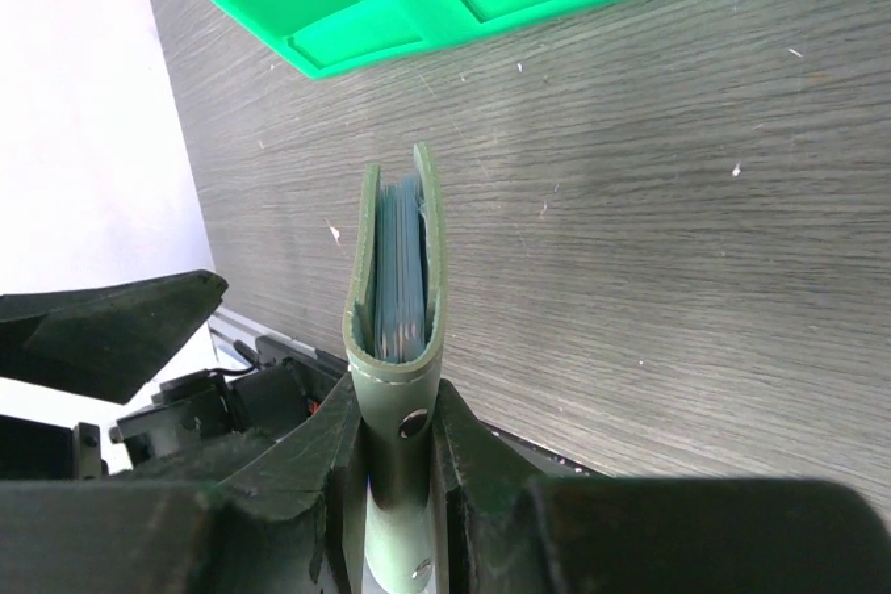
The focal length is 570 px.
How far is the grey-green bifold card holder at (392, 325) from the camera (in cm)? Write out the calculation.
True size ≈ 1.6 cm
Opposite edges: (350, 368), (439, 370)
Size in pixels = sqrt((439 - 350)^2 + (370 - 368)^2) = 89 px
Depth = focal length * true size / size in pixels = 570 * 1.6 / 89 = 10.2 cm
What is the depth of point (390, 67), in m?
0.289
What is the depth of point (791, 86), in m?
0.151
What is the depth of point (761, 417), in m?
0.183
